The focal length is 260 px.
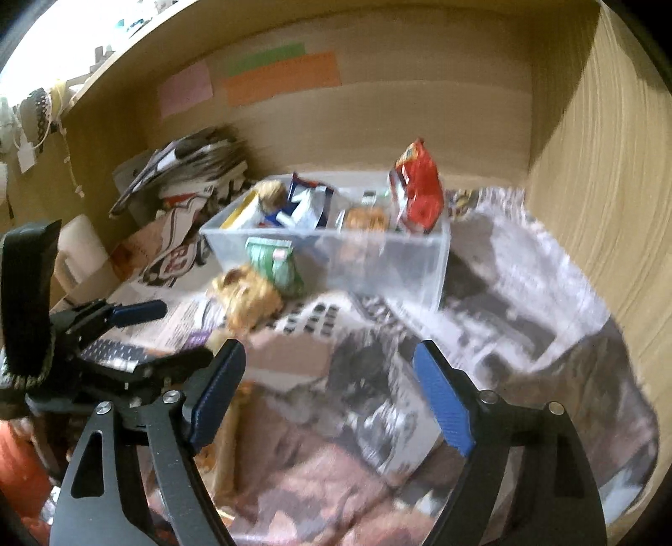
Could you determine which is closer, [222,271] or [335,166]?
[222,271]

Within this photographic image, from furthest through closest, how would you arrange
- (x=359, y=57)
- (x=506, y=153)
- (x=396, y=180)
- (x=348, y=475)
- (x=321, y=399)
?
(x=506, y=153) → (x=359, y=57) → (x=396, y=180) → (x=321, y=399) → (x=348, y=475)

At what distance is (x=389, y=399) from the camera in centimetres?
15.5

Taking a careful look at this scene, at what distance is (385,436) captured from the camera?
13.5 cm

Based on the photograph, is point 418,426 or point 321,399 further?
point 321,399

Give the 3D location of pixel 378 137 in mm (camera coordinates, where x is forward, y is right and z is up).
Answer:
(371, 78, 225)

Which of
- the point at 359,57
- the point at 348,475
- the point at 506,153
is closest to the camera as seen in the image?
the point at 348,475

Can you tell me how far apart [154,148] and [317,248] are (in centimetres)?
53.7

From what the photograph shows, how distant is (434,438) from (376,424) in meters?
0.039

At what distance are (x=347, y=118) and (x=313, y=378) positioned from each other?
378 mm

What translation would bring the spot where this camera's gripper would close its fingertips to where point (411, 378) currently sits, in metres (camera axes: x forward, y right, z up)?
(0.035, 0.055, -0.034)

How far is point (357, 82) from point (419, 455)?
44.9 centimetres

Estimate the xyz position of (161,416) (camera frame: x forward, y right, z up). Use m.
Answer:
(0.059, -0.052, -0.043)

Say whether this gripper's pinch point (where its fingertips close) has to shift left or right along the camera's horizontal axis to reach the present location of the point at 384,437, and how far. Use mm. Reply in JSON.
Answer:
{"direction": "right", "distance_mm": 33}

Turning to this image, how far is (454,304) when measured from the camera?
0.221 meters

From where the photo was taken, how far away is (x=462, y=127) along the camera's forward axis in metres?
0.320

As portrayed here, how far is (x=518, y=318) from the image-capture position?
184mm

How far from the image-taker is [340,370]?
183 millimetres

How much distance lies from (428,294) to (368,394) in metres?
0.104

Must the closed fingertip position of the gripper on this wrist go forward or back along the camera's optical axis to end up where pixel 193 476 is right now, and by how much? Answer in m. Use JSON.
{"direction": "back", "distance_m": 0.087}

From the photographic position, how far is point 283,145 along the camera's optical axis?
414 millimetres

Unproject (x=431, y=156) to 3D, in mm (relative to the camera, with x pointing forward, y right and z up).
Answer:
(367, 166, 197)

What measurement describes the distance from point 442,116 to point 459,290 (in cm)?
28.0

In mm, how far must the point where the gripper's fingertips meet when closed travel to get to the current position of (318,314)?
104

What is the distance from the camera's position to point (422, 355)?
10.5 cm

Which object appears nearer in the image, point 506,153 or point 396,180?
point 396,180

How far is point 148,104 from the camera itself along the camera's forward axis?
37.2cm
